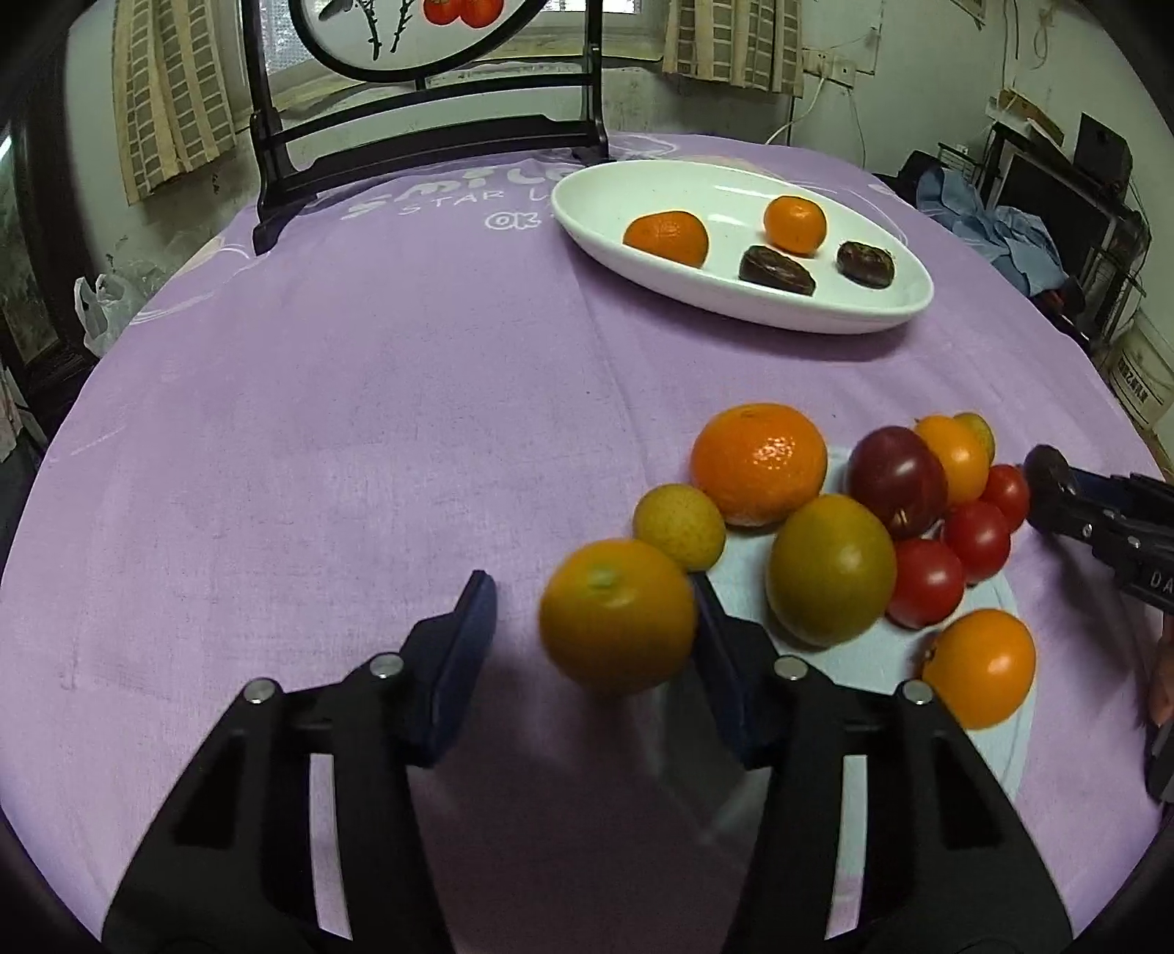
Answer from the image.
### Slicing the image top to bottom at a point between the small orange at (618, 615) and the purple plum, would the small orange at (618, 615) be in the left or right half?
left

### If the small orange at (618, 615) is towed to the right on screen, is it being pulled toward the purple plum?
yes

